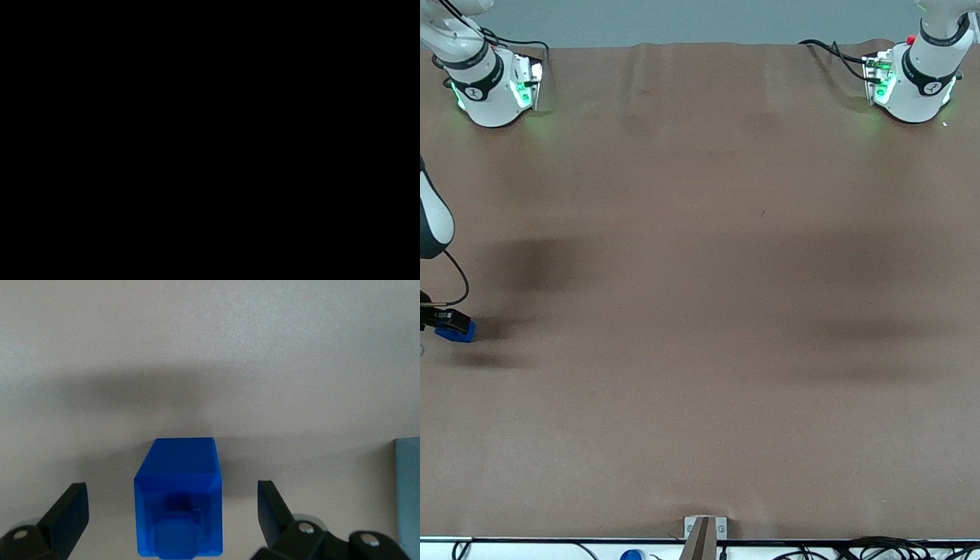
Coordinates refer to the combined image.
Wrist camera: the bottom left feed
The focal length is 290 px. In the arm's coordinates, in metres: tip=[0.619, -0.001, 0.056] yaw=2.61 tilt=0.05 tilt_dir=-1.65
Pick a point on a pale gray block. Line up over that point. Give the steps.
Pale gray block: at (413, 496)
Going straight down, the gripper lands at: (175, 479)
Error right in the picture ≈ 0.157 m
Error up in the picture ≈ -0.033 m
Picture right, in the arm's axes = (cos(yaw), sin(yaw)) = (cos(2.61), sin(2.61)) = (-0.862, 0.507)
Picture up, in the arm's axes = (-sin(yaw), cos(yaw)) = (-0.507, -0.862)
Move = error right × picture right + error up × picture up = 0.157 × (-0.862, 0.507) + (-0.033) × (-0.507, -0.862) = (-0.119, 0.108) m
Goal = tip + move = (0.619, -0.001) + (-0.119, 0.108) = (0.500, 0.107) m
Length of the move = √((-0.119)² + 0.108²) = 0.161 m
Already lined up (within 0.02 m)? 0.161 ≥ 0.02, so no
